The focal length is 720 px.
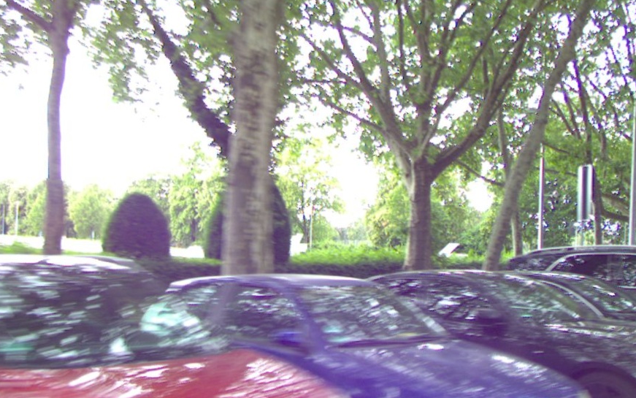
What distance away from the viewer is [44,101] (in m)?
15.3

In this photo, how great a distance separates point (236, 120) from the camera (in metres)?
9.63

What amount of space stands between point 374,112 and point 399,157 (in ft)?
13.8

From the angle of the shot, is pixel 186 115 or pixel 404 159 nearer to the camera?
pixel 186 115

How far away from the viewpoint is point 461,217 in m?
74.6

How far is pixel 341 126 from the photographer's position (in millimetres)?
32147

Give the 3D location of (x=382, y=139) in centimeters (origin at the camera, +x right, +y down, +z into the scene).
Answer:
(270, -244, 3251)

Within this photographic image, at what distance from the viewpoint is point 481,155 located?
41.8m

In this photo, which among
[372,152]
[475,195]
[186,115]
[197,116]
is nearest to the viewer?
[186,115]

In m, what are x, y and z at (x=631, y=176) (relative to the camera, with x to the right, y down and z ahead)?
(16.32, -1.05, 40.77)

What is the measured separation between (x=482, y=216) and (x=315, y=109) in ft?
151

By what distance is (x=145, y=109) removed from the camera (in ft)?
82.9

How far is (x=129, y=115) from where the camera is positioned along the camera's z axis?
76.6ft

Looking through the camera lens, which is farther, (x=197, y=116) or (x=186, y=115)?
(x=197, y=116)

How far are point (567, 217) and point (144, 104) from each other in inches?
1705

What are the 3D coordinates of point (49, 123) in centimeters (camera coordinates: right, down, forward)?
(-575, -157, 1508)

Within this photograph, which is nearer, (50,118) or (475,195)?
(50,118)

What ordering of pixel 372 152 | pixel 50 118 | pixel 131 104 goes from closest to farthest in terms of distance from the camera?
pixel 50 118, pixel 131 104, pixel 372 152

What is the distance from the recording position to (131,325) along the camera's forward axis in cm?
477

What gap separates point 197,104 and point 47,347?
1534cm

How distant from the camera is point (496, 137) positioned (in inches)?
1415

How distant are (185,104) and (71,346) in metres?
14.6

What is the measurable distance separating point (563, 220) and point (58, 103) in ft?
166
